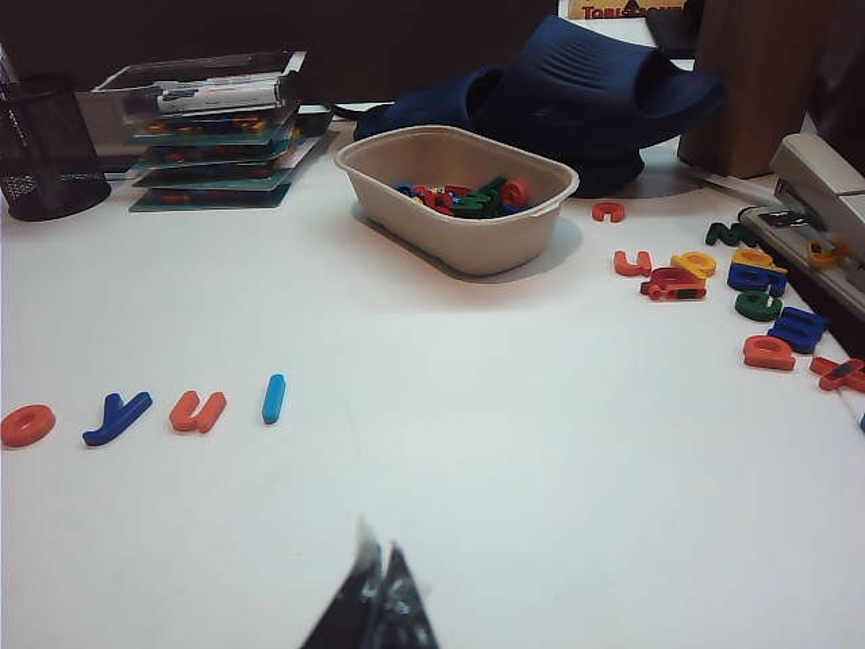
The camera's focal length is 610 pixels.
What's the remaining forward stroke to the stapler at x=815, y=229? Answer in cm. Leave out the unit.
30.3
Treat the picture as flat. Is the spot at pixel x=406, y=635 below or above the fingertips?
below
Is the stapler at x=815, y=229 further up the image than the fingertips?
yes
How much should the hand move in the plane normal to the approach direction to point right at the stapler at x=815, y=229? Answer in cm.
right by 23.8, then down by 7.1
